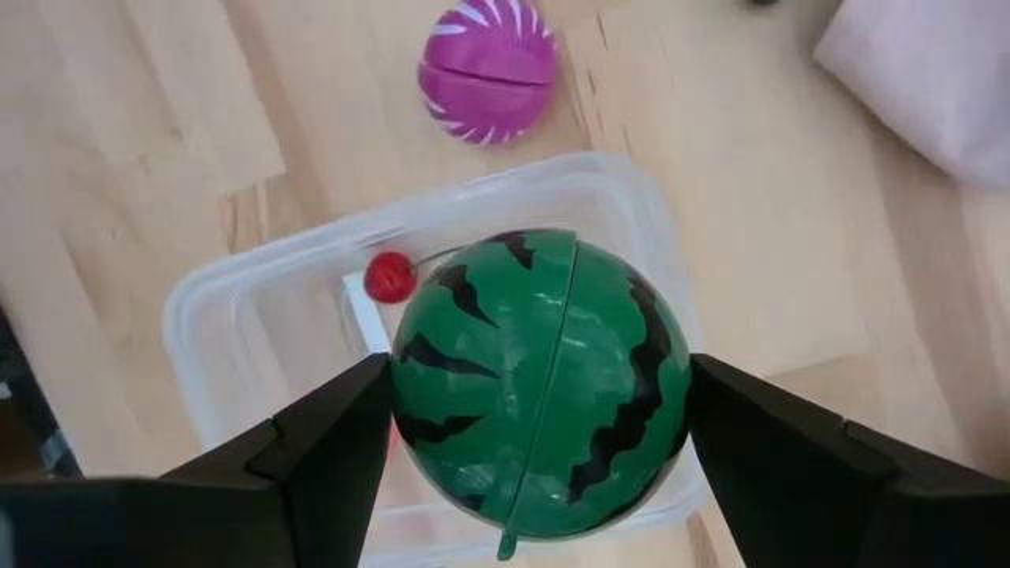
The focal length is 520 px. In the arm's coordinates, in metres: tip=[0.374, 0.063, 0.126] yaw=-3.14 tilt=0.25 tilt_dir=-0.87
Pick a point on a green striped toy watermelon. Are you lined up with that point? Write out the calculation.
Green striped toy watermelon: at (542, 376)
Spot straight below the gripper: (549, 375)
Error right in the image ≈ 0.000 m
Error up in the image ≈ 0.007 m
Image right, in the arm's axes = (cos(yaw), sin(yaw)) = (cos(-3.14), sin(-3.14)) = (-1.000, -0.002)
Image up, in the arm's axes = (-sin(yaw), cos(yaw)) = (0.002, -1.000)
Move = error right × image right + error up × image up = 0.000 × (-1.000, -0.002) + 0.007 × (0.002, -1.000) = (0.000, -0.007) m
Target = tip + move = (0.374, 0.063) + (0.000, -0.007) = (0.374, 0.056) m
Length of the move = √(0.000² + (-0.007)²) = 0.007 m
Lined up (within 0.02 m)? 0.007 < 0.02, so yes
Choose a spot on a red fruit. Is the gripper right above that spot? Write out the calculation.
Red fruit: at (390, 275)
Spot straight below the gripper: (549, 375)
Error right in the image ≈ -0.078 m
Error up in the image ≈ 0.002 m
Image right, in the arm's axes = (cos(yaw), sin(yaw)) = (cos(-3.14), sin(-3.14)) = (-1.000, -0.002)
Image up, in the arm's axes = (-sin(yaw), cos(yaw)) = (0.002, -1.000)
Move = error right × image right + error up × image up = -0.078 × (-1.000, -0.002) + 0.002 × (0.002, -1.000) = (0.078, -0.002) m
Target = tip + move = (0.374, 0.063) + (0.078, -0.002) = (0.452, 0.061) m
Length of the move = √(0.078² + (-0.002)²) = 0.078 m
Lined up (within 0.02 m)? 0.078 ≥ 0.02, so no
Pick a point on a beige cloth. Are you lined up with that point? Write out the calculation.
Beige cloth: at (917, 52)
Spot straight below the gripper: (549, 375)
Error right in the image ≈ 0.126 m
Error up in the image ≈ 0.091 m
Image right, in the arm's axes = (cos(yaw), sin(yaw)) = (cos(-3.14), sin(-3.14)) = (-1.000, -0.002)
Image up, in the arm's axes = (-sin(yaw), cos(yaw)) = (0.002, -1.000)
Move = error right × image right + error up × image up = 0.126 × (-1.000, -0.002) + 0.091 × (0.002, -1.000) = (-0.126, -0.091) m
Target = tip + move = (0.374, 0.063) + (-0.126, -0.091) = (0.248, -0.028) m
Length of the move = √((-0.126)² + (-0.091)²) = 0.155 m
Lined up (within 0.02 m)? 0.155 ≥ 0.02, so no
